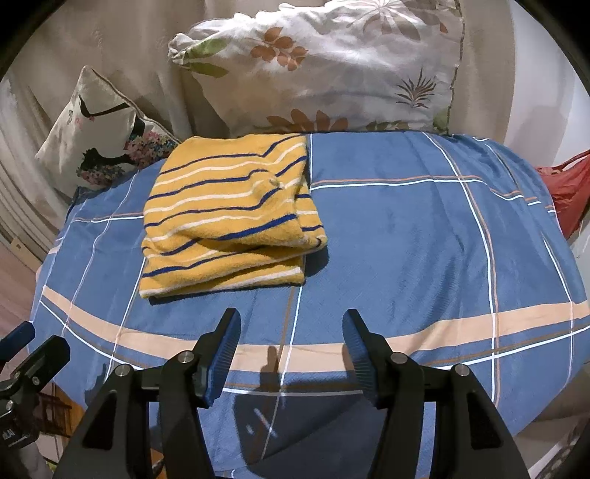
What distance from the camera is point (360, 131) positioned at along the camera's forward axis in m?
0.356

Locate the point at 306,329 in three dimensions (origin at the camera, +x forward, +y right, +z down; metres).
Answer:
(0.188, 0.013, 0.065)

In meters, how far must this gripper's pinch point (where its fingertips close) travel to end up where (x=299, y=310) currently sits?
0.071

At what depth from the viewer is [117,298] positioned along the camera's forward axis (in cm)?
23.6

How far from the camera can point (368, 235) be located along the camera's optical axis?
228 mm

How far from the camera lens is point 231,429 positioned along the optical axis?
5.68 inches

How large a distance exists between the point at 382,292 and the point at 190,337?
0.188 meters

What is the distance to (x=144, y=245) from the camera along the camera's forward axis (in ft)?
0.745

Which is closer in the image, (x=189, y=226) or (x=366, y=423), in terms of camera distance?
(x=366, y=423)

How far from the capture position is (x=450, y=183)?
245mm

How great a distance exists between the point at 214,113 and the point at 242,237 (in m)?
0.341

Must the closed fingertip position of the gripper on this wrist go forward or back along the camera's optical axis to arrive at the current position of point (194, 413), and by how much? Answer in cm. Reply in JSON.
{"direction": "back", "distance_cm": 8.0}

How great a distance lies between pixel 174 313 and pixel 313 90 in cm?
36.4

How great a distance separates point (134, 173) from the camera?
406mm

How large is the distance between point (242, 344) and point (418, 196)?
25.8 centimetres

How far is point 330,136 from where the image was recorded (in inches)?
13.63

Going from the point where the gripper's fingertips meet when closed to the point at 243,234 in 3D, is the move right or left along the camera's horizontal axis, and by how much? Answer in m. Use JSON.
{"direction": "left", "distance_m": 0.041}

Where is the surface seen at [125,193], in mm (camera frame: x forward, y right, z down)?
(377, -353, -128)

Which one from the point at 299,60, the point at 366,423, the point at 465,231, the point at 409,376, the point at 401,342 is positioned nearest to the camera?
the point at 409,376

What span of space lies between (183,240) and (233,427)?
188 mm

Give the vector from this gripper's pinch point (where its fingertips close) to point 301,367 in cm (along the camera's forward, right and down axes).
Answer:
(4.1, 0.7, 5.7)

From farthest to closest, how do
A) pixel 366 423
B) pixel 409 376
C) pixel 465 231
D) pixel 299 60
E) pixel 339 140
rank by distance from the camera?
pixel 339 140 → pixel 299 60 → pixel 465 231 → pixel 366 423 → pixel 409 376

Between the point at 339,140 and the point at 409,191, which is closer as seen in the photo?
the point at 409,191

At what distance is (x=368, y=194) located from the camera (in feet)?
0.853

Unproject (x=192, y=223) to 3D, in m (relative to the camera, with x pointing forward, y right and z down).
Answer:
(0.210, -0.099, -0.030)

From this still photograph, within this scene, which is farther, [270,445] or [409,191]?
[409,191]
